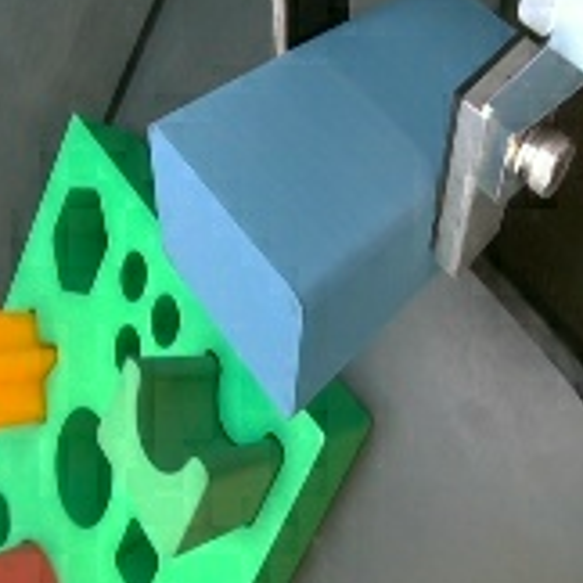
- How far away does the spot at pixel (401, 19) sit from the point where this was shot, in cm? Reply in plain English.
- From the lens, the spot at pixel (401, 19) is about 16.7 cm away.
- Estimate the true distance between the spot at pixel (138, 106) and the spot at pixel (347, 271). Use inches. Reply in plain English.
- The segment joining the spot at pixel (138, 106) and the spot at pixel (347, 271) has a length of 12.7 in.
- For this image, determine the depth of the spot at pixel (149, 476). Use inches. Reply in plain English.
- The estimated depth of the spot at pixel (149, 476) from the camera is 9.6 in.
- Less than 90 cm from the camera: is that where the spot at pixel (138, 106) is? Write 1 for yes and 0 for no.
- 1
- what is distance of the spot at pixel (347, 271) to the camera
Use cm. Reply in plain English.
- The range from the camera to the spot at pixel (347, 271) is 11.8 cm.
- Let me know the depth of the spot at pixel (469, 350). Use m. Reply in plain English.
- The spot at pixel (469, 350) sits 0.268 m from the camera.
